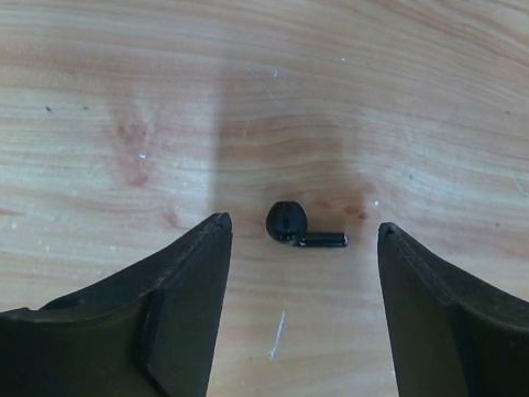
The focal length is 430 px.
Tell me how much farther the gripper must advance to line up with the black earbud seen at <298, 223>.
roughly 1.1 centimeters

